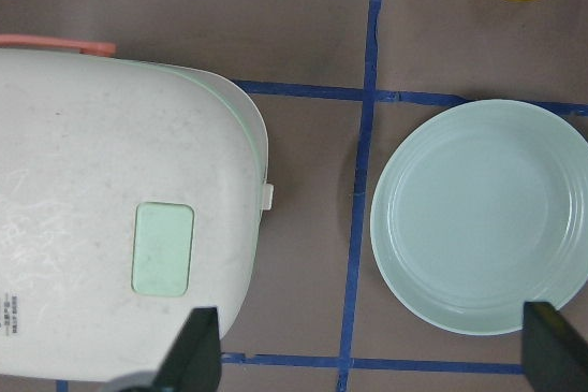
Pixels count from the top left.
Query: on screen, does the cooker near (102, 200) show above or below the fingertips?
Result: Above.
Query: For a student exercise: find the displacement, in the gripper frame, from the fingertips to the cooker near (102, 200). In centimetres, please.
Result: 11.7 cm to the left, then 2.2 cm up, then 7.1 cm forward.
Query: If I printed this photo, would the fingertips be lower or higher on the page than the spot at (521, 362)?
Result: Higher.
